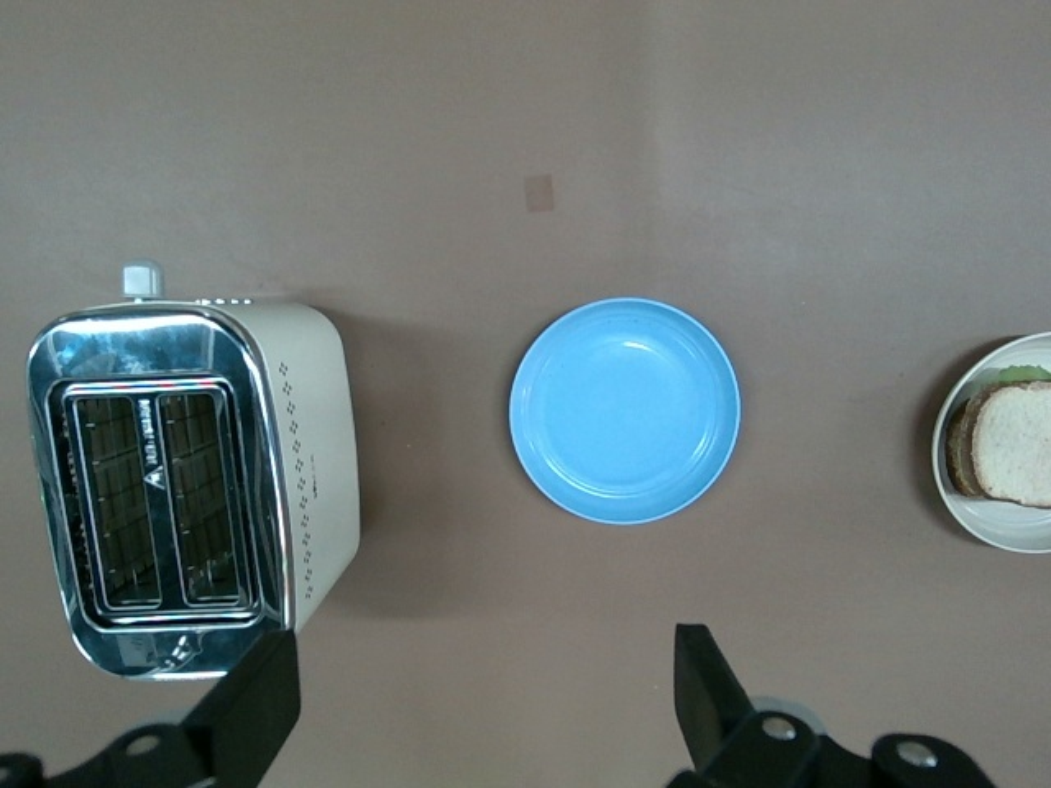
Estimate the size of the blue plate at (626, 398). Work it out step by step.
Real size ≈ 19.8 cm
Edges: (509, 412), (739, 412)
Apparent size = 739 - 509 = 230 px
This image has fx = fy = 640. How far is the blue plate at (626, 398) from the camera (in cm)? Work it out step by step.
Distance = focal length * real size / apparent size = 640 * 19.8 / 230 = 55.1 cm
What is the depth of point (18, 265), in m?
0.552
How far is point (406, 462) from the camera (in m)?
0.577
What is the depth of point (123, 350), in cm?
38.1
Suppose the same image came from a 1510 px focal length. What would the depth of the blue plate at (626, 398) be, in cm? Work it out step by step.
Distance = focal length * real size / apparent size = 1510 * 19.8 / 230 = 130.0 cm
